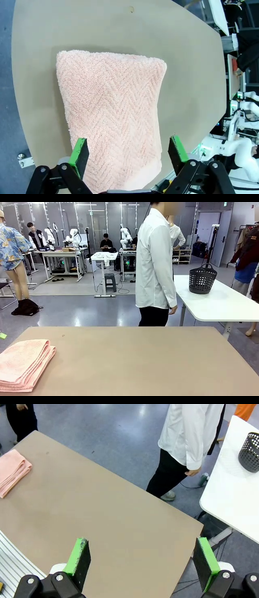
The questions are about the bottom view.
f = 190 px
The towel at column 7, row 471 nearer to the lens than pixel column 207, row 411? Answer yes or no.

no

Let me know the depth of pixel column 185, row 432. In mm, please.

778 mm

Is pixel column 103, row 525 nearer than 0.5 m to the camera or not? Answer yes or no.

no

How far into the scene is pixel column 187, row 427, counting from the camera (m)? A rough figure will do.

0.75 m

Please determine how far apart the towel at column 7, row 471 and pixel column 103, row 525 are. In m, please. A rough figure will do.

0.65 m

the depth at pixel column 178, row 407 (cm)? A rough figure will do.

76 cm

